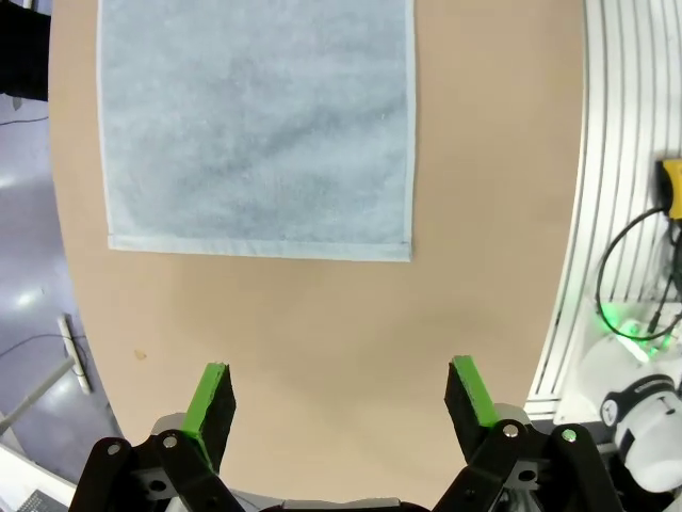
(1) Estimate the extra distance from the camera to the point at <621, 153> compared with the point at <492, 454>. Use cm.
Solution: ~32.8 cm.
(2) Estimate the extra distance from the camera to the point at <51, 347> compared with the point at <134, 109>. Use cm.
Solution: ~143.8 cm.
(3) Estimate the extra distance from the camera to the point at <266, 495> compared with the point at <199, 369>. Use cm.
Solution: ~8.0 cm.
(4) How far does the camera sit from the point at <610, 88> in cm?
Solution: ~38.8 cm.
